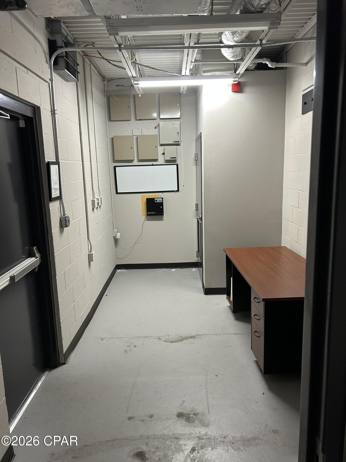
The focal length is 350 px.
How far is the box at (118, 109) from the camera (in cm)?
561.2
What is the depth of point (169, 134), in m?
5.64
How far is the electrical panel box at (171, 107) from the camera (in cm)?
560.6
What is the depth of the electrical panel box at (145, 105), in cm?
560.9
